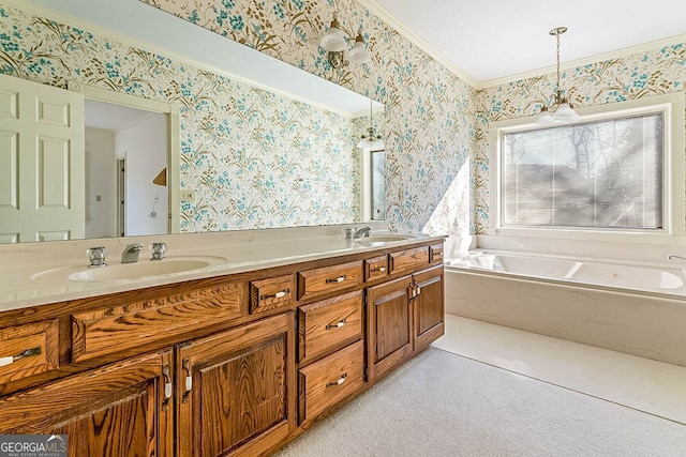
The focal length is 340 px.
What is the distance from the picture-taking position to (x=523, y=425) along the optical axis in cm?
158

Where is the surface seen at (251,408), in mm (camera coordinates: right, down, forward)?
(-325, 638, 1199)

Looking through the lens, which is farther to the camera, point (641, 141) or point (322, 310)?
point (641, 141)

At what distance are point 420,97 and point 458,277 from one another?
5.40 feet

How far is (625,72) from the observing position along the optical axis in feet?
10.0

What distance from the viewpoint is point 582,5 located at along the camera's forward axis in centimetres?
239

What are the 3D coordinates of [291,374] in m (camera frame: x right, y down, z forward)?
(-0.20, 0.57, 1.33)

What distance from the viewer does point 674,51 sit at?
284cm

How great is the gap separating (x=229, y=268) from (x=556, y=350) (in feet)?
7.77

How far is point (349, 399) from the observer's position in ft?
5.73

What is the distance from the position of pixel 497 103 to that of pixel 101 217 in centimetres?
392

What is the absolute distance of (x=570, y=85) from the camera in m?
3.33

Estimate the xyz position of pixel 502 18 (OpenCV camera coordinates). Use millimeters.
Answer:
(1200, -1584, 2553)

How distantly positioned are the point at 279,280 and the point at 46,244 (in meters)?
0.82

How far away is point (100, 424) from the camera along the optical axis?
2.86ft

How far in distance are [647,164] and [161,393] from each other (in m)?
4.07

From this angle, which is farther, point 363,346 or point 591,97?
point 591,97

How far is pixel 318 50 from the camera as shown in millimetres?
2080

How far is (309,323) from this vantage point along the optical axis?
1401 mm

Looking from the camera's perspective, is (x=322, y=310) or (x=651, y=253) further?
(x=651, y=253)

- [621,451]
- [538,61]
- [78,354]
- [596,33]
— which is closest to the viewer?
[78,354]

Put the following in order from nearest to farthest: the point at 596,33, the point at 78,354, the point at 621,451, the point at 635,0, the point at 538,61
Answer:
the point at 78,354 → the point at 621,451 → the point at 635,0 → the point at 596,33 → the point at 538,61

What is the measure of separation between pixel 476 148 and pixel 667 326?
2.47 metres
